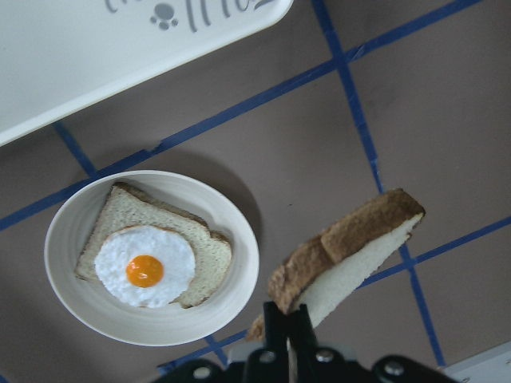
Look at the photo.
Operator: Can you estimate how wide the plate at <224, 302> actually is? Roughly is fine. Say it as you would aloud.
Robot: Twenty centimetres
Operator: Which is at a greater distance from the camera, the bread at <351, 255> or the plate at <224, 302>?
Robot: The plate
